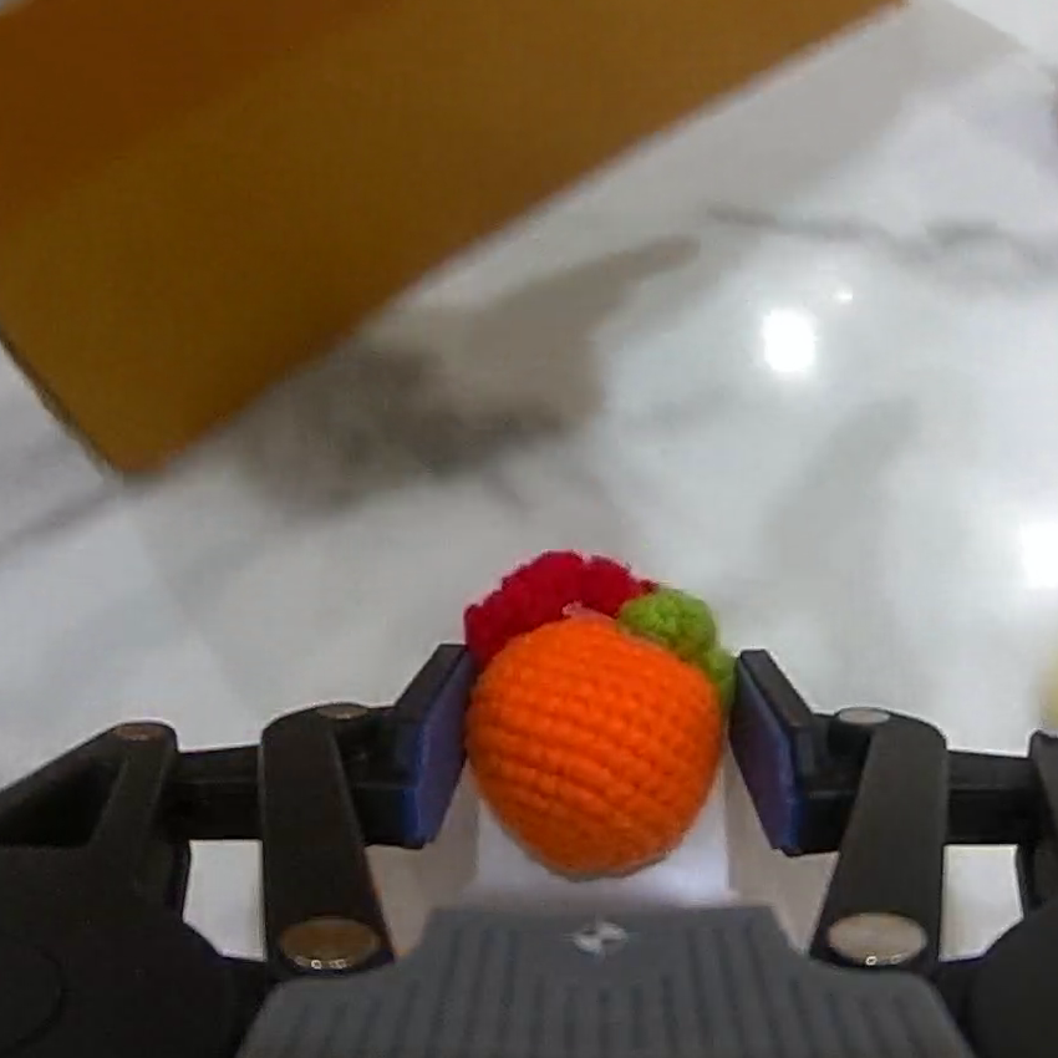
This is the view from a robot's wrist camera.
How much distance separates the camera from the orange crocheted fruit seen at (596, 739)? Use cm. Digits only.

12.1

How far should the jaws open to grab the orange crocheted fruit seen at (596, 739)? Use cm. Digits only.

3.7

